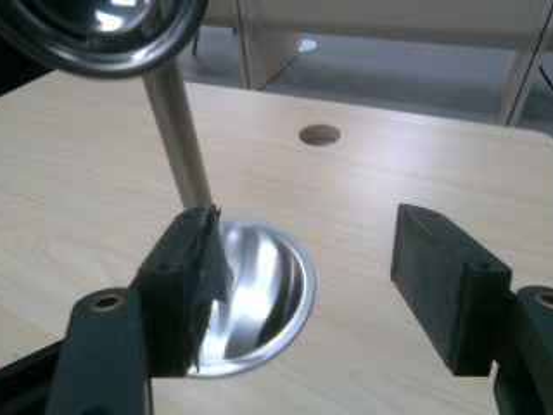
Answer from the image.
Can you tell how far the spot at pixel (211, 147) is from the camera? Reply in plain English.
The depth is 446 millimetres.
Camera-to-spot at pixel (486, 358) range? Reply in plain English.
Estimated at 75 millimetres.
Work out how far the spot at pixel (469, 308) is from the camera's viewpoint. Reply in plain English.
Approximately 72 millimetres.
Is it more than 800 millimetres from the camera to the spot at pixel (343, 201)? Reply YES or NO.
NO
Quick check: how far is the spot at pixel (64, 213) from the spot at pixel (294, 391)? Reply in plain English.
Just about 297 millimetres.
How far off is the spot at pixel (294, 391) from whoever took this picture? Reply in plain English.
239 millimetres.
